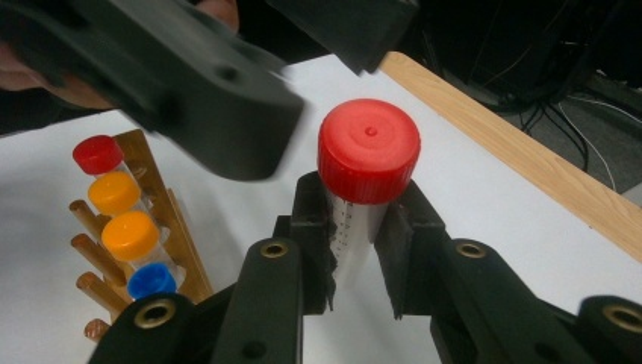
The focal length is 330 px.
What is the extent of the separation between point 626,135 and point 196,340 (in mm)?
1942

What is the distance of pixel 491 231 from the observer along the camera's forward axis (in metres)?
0.30

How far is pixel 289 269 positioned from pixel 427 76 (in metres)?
0.53

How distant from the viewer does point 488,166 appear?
14.23 inches

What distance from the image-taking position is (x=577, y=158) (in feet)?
4.34

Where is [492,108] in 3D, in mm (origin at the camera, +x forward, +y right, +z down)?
(1513, 797, -336)

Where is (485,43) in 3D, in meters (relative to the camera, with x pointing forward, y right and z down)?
(1.335, 0.673, -0.563)

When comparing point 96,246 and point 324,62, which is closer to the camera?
point 96,246

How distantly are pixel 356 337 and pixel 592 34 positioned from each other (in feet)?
5.22

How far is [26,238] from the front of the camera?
28.4 cm

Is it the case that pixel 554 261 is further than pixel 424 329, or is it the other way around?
pixel 554 261

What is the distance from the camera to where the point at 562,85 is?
135.9 cm

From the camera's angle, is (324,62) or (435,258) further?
(324,62)

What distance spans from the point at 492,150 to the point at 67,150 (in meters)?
0.50

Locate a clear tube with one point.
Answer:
(356, 228)

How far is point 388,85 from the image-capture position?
467 millimetres

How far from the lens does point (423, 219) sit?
0.07 m

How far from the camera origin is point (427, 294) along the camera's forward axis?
78 millimetres
